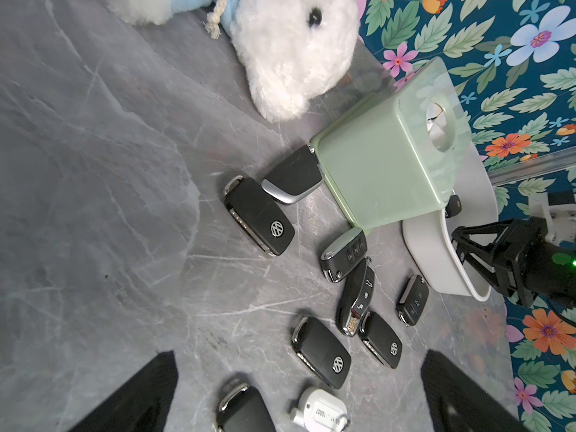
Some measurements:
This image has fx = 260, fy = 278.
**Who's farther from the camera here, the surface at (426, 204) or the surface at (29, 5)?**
The surface at (426, 204)

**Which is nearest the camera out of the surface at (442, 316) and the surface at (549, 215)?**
The surface at (549, 215)

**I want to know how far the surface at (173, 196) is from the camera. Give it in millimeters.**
Approx. 187 millimeters

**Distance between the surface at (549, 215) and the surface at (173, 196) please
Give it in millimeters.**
Approx. 396 millimeters

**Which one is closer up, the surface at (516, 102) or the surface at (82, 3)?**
The surface at (82, 3)

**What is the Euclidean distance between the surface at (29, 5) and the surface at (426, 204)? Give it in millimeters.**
Approx. 308 millimeters

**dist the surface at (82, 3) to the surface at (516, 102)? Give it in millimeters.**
Approx. 672 millimeters

